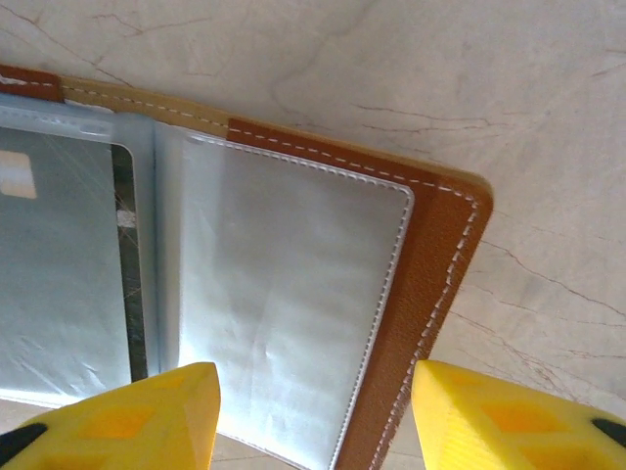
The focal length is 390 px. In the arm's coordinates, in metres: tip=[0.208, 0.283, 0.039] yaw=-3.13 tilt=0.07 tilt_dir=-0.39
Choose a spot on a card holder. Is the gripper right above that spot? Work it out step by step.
Card holder: pixel (314, 254)
Going straight down, the gripper lands at: (317, 345)
Error right in the image: about -0.001 m
Error up in the image: about 0.028 m
Image right, in the arm's axes = (cos(yaw), sin(yaw)) = (cos(-3.13), sin(-3.13)) = (-1.000, -0.012)
Image up, in the arm's axes = (-sin(yaw), cos(yaw)) = (0.012, -1.000)
Move = error right * image right + error up * image up = -0.001 * (-1.000, -0.012) + 0.028 * (0.012, -1.000) = (0.001, -0.028) m
Target = tip + move = (0.208, 0.283) + (0.001, -0.028) = (0.209, 0.255) m
Distance to move = sqrt(0.001^2 + (-0.028)^2) = 0.028 m
Lined up (within 0.02 m)? 0.028 >= 0.02, so no
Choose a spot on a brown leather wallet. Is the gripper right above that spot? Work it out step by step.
Brown leather wallet: pixel (451, 212)
Going straight down, the gripper lands at: (317, 345)
Error right in the image: about 0.030 m
Error up in the image: about 0.039 m
Image right, in the arm's axes = (cos(yaw), sin(yaw)) = (cos(-3.13), sin(-3.13)) = (-1.000, -0.012)
Image up, in the arm's axes = (-sin(yaw), cos(yaw)) = (0.012, -1.000)
Move = error right * image right + error up * image up = 0.030 * (-1.000, -0.012) + 0.039 * (0.012, -1.000) = (-0.030, -0.039) m
Target = tip + move = (0.208, 0.283) + (-0.030, -0.039) = (0.178, 0.244) m
Distance to move = sqrt((-0.030)^2 + (-0.039)^2) = 0.049 m
Lined up (within 0.02 m)? 0.049 >= 0.02, so no
